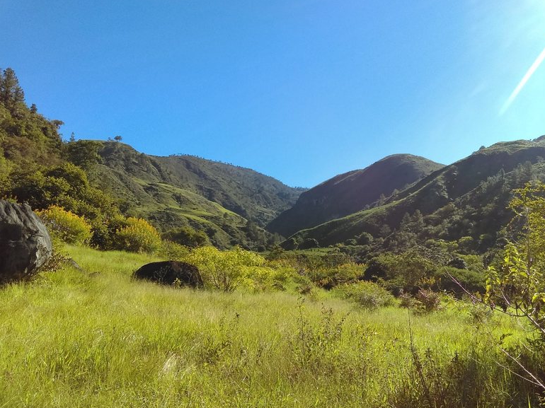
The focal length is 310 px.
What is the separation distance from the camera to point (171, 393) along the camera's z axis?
2.36 meters

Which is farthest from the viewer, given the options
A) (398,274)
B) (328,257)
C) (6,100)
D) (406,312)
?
(6,100)

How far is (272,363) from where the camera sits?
3223 mm

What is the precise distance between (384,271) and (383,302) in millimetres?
9488

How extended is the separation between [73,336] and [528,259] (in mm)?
4497

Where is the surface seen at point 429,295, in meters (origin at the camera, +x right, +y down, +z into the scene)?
(4.90, 2.85, 9.50)

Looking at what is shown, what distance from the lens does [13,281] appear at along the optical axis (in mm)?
5466

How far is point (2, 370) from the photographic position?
8.09 ft

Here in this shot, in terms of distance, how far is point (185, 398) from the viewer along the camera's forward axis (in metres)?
2.25

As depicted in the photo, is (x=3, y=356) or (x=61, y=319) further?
(x=61, y=319)

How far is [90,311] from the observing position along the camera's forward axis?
4551mm

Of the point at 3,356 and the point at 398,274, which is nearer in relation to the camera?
the point at 3,356

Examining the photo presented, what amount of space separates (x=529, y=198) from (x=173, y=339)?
4.66 meters

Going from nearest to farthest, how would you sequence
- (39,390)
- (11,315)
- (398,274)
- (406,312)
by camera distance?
1. (39,390)
2. (11,315)
3. (406,312)
4. (398,274)

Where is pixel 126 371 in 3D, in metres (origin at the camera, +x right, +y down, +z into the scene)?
(-1.35, 1.55, 2.80)

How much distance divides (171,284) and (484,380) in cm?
800

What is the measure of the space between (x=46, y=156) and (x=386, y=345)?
46760 millimetres

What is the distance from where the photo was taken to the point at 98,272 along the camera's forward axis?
8487 mm

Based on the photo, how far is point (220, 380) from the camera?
275 cm

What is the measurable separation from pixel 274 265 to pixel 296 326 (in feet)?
60.3

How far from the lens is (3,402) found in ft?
6.94

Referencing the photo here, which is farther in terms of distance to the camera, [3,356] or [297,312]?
[297,312]

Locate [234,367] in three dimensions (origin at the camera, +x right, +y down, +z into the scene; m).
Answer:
(-0.38, 1.63, 3.02)
